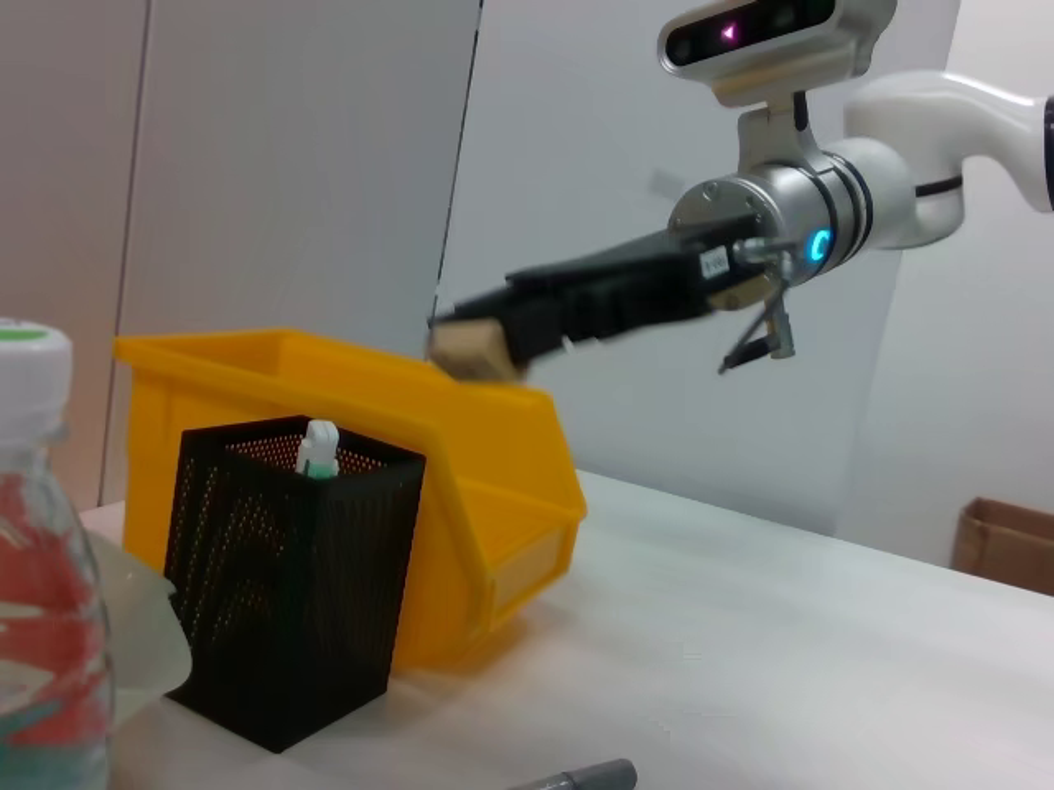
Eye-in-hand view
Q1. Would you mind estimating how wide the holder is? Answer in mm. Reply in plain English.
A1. Something like 97 mm.

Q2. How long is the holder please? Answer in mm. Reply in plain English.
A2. I make the holder about 142 mm.

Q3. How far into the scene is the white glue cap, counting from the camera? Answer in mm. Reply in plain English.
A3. 364 mm.

